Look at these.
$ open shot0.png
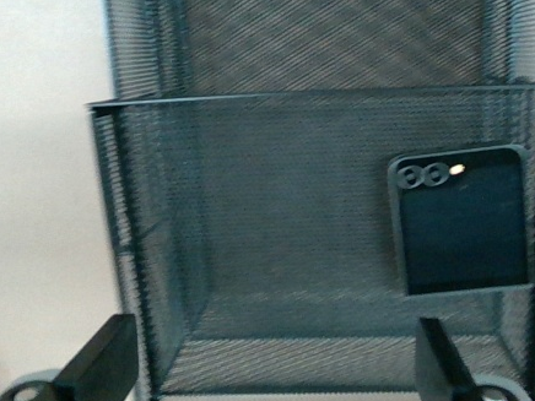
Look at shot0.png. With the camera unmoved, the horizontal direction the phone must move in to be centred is left.
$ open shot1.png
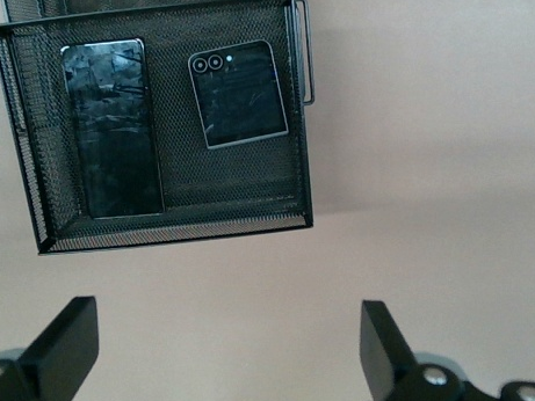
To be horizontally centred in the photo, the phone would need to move right.
